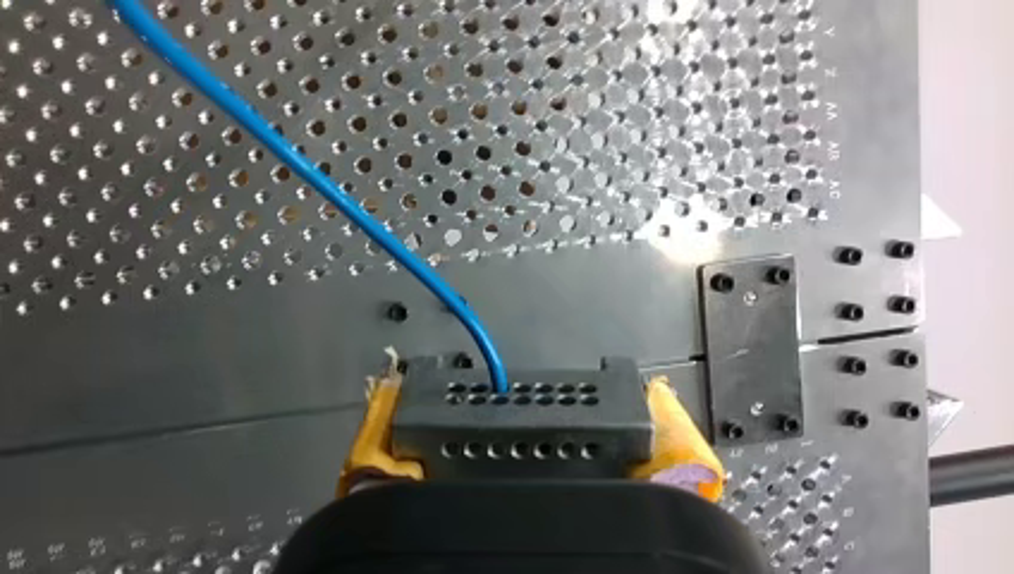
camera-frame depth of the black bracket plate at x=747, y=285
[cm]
I'd say 38.0 cm.
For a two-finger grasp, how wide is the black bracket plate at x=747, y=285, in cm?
4.9 cm
